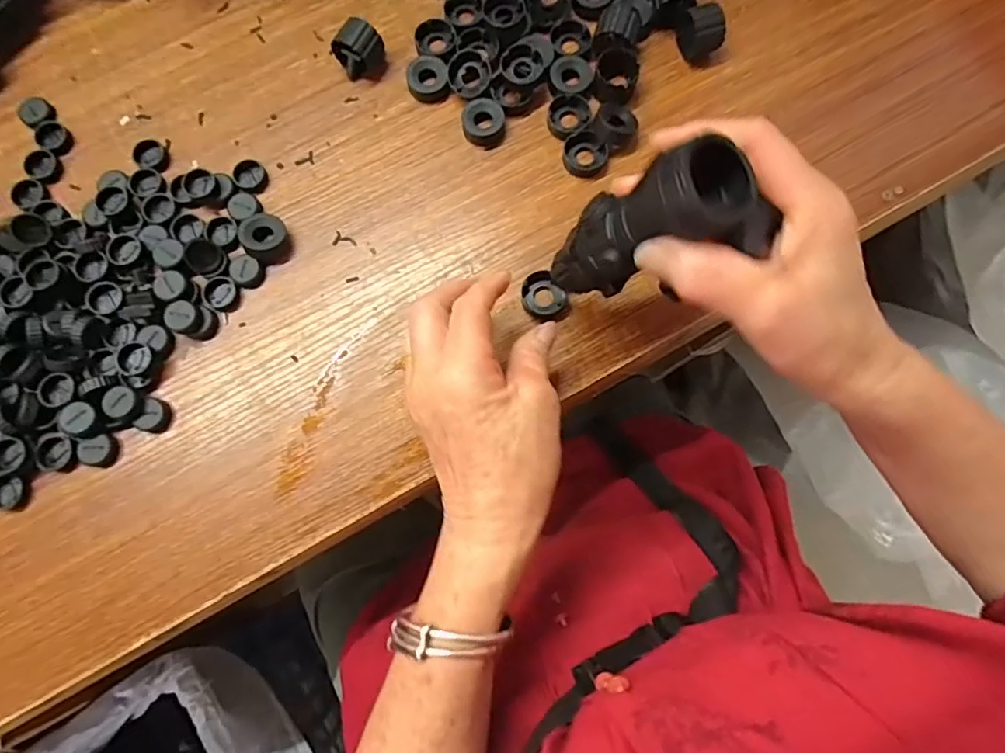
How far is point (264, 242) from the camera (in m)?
0.37
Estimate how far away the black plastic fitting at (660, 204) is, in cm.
28.1
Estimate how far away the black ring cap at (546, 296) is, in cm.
37.7
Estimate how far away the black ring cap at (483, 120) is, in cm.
40.0
